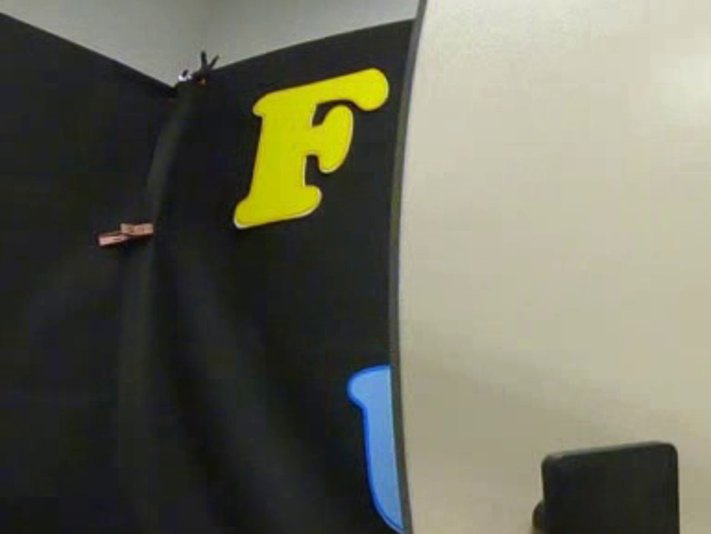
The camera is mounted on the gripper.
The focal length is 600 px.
what is distance of pixel (348, 24) to the camera
Report lengths in cm. Digits only.
122.1
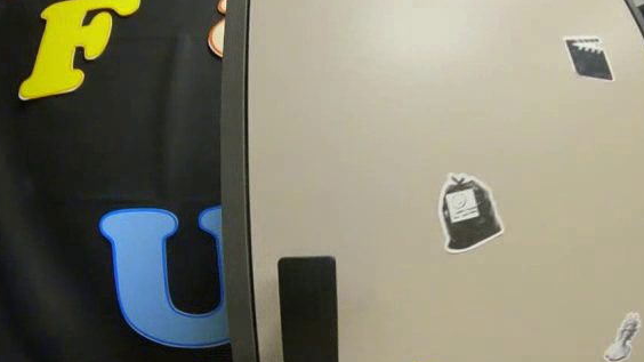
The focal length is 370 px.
what is distance of the shoe cabinet seen at (451, 131) to the camera
Report lengths in cm. Digits only.
23.7
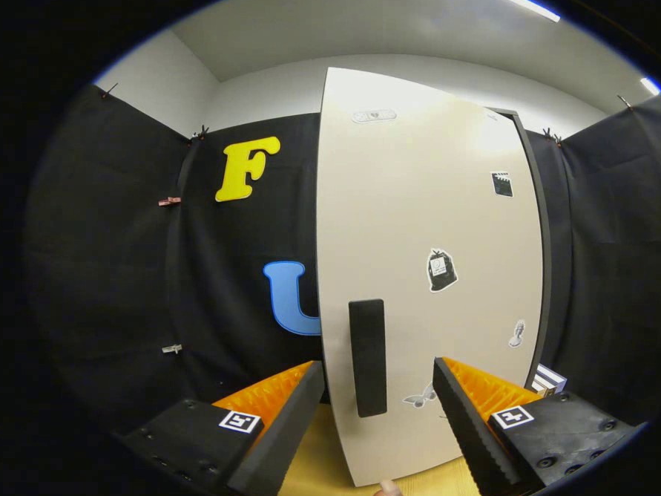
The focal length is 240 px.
what is distance of pixel (483, 223) to the camera
Report lengths in cm. Digits only.
25.8
